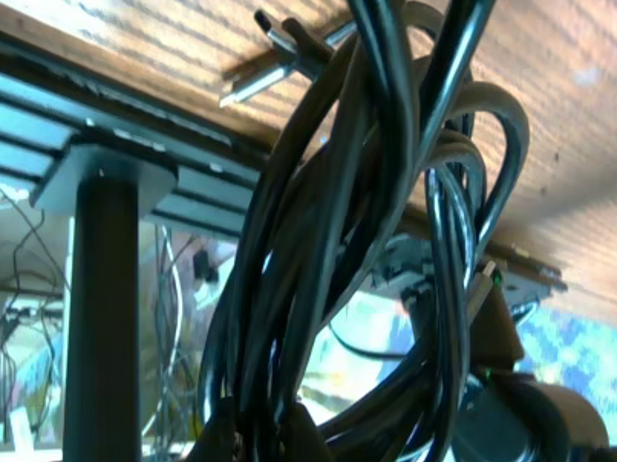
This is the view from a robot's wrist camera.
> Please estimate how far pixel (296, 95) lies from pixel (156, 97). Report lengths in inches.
2.3
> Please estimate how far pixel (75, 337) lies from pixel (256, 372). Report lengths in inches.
4.2
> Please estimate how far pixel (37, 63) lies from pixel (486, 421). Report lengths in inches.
10.9
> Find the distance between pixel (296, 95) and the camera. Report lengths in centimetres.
21.1
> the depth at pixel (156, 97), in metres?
0.197
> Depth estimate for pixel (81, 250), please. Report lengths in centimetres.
18.4
